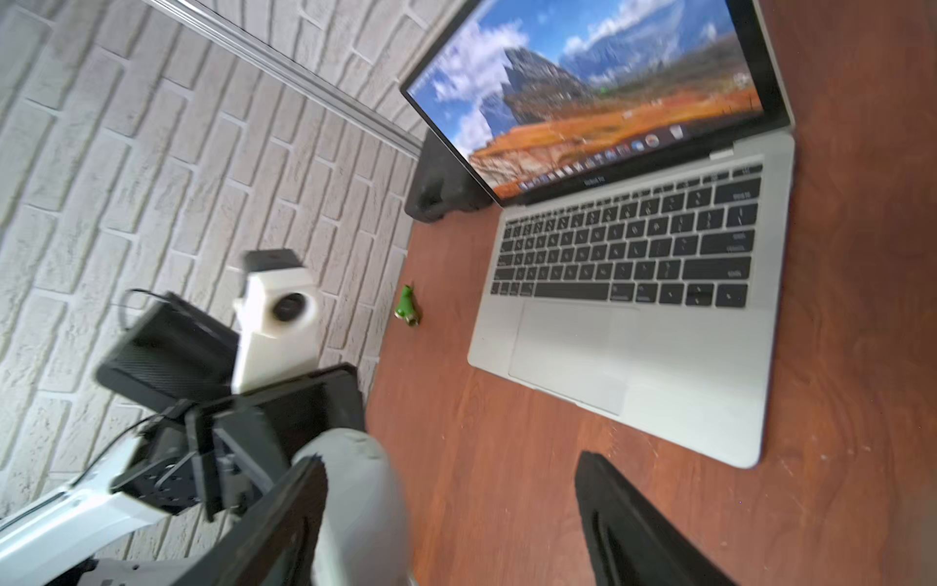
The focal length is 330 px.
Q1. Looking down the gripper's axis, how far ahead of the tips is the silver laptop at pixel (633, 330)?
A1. 0.169 m

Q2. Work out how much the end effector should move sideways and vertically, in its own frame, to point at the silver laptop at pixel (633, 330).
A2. 0.150 m right and 0.064 m down

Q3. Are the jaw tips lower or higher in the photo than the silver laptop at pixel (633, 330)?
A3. lower

